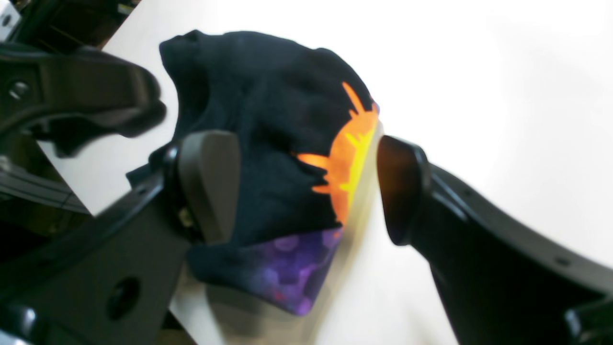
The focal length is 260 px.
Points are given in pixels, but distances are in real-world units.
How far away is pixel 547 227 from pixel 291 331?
179mm

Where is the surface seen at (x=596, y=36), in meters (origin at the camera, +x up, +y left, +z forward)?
(0.099, -0.209, 0.184)

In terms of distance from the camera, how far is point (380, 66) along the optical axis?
9.59 inches

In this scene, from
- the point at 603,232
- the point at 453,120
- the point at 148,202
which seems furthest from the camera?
the point at 453,120

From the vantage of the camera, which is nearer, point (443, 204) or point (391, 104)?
point (443, 204)

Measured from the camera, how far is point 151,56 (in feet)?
1.32

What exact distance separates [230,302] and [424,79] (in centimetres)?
24.6

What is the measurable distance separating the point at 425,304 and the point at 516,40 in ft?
0.70

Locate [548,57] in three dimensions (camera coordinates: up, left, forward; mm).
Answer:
(86, -179, 192)

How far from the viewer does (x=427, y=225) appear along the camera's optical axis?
7.9cm

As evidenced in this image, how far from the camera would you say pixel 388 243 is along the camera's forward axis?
0.612 feet

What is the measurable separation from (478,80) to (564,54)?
0.06m

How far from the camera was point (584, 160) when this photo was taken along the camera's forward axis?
16.0cm

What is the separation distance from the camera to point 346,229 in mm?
201

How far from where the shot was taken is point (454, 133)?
19.7cm

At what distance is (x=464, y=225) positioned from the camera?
6.5 centimetres

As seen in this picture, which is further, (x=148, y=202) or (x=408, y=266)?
(x=408, y=266)

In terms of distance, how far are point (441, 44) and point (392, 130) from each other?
0.301 feet

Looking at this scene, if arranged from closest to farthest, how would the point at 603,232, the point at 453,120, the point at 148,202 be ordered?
1. the point at 148,202
2. the point at 603,232
3. the point at 453,120

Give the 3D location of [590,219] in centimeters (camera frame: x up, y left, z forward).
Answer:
(-2.7, -16.4, 14.9)

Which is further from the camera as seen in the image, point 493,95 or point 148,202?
point 493,95

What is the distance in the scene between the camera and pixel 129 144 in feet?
1.11

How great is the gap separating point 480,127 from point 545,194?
2.32 inches
